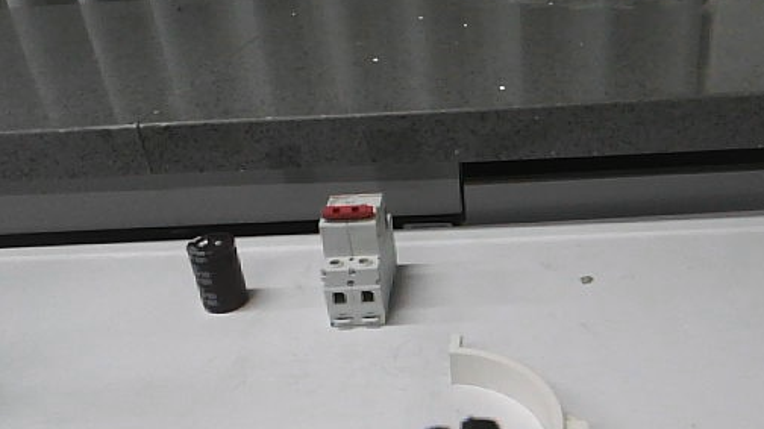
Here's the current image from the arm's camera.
[request] How wide should I open the fingers to get around the black cylinder at (214, 261) (m)? Return JSON.
[reply] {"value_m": 0.028}
[request] Report the longest visible dimension of the black cylinder at (214, 261). Report lengths in m. Return JSON.
[reply] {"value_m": 0.052}
[request] How far does the camera sit from the black cylinder at (214, 261) (m)? Return JSON.
[reply] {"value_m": 0.470}
